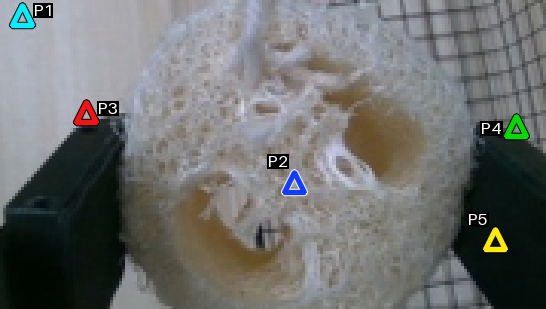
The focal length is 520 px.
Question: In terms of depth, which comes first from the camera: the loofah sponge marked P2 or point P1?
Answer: The loofah sponge marked P2 is the nearer one.

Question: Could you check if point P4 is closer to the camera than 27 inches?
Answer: Yep.

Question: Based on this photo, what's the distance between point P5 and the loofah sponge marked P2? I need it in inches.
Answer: ~1.3 inches

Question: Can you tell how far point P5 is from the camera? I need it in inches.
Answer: 3.2 inches or so.

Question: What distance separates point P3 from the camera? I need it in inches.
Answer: Somewhere near 10.9 inches.

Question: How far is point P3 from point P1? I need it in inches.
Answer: Best guess: 2.7 inches.

